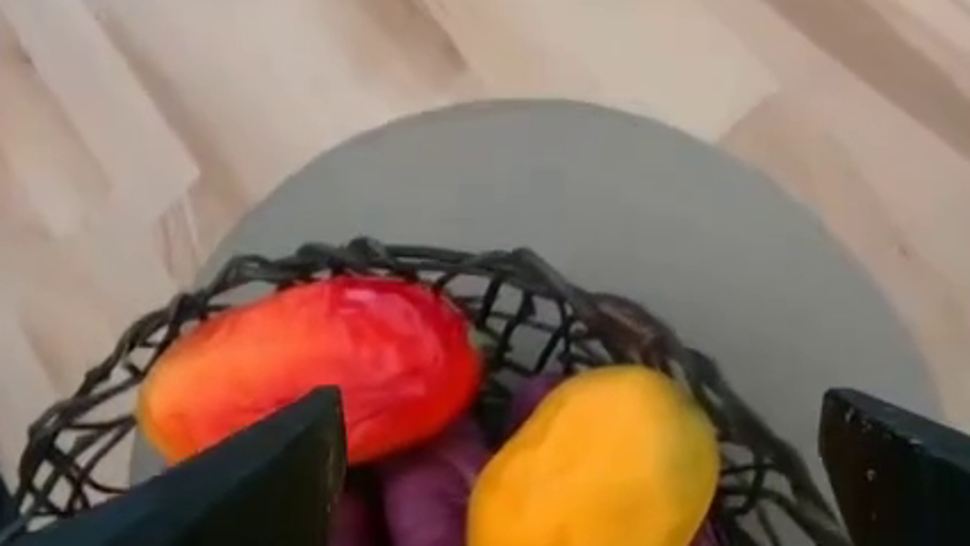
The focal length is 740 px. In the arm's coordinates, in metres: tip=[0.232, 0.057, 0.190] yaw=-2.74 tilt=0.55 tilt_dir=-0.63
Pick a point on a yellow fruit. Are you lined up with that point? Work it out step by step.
Yellow fruit: pixel (586, 487)
Where the gripper would land: (666, 396)
Offset right in the image ≈ -0.019 m
Offset up in the image ≈ -0.022 m
Image right, in the arm's axes = (cos(yaw), sin(yaw)) = (cos(-2.74), sin(-2.74)) = (-0.920, -0.391)
Image up, in the arm's axes = (-sin(yaw), cos(yaw)) = (0.391, -0.920)
Move = offset right × image right + offset up × image up = -0.019 × (-0.920, -0.391) + (-0.022) × (0.391, -0.920) = (0.009, 0.028) m
Target = tip + move = (0.232, 0.057) + (0.009, 0.028) = (0.241, 0.085) m
Length of the move = √(0.009² + 0.028²) = 0.029 m
Lined up (within 0.02 m)? 0.029 ≥ 0.02, so no
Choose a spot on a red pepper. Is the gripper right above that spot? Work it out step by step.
Red pepper: pixel (315, 367)
Where the gripper would land: (666, 396)
Offset right in the image ≈ -0.097 m
Offset up in the image ≈ 0.007 m
Image right, in the arm's axes = (cos(yaw), sin(yaw)) = (cos(-2.74), sin(-2.74)) = (-0.920, -0.391)
Image up, in the arm's axes = (-sin(yaw), cos(yaw)) = (0.391, -0.920)
Move = offset right × image right + offset up × image up = -0.097 × (-0.920, -0.391) + 0.007 × (0.391, -0.920) = (0.092, 0.031) m
Target = tip + move = (0.232, 0.057) + (0.092, 0.031) = (0.324, 0.088) m
Length of the move = √(0.092² + 0.031²) = 0.097 m
Lined up (within 0.02 m)? 0.097 ≥ 0.02, so no
